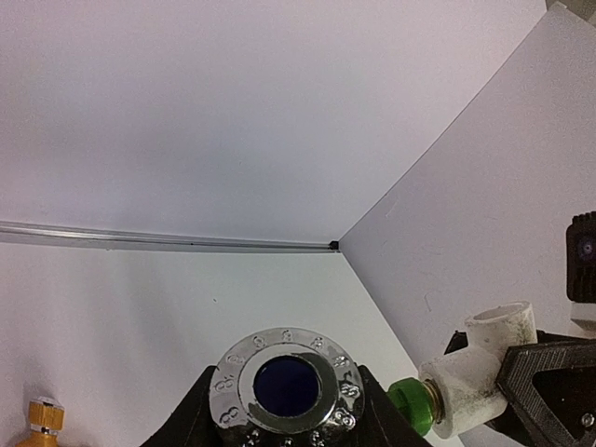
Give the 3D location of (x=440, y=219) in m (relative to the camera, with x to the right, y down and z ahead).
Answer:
(0.381, 0.003, 0.740)

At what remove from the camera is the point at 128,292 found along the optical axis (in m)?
0.402

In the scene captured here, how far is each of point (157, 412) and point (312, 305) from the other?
39.7 cm

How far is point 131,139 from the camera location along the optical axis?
1.238ft

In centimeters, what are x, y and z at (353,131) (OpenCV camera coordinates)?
(12.1, -16.5, 58.4)

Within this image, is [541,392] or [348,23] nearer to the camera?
[541,392]

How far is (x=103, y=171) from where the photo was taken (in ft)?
1.277

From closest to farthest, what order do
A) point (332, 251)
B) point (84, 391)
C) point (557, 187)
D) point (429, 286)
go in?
point (84, 391) < point (557, 187) < point (429, 286) < point (332, 251)

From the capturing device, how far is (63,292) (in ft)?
1.096

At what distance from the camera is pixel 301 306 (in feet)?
2.030

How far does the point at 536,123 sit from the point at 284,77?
618mm

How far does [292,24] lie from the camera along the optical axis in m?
0.360

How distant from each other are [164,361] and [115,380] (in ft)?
0.246

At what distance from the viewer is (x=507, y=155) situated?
0.629 m

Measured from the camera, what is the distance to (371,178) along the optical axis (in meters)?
0.746

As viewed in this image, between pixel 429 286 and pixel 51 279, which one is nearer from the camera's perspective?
pixel 51 279

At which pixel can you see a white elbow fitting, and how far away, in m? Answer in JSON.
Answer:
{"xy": [477, 371], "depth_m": 0.103}

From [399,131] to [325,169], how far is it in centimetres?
19.2
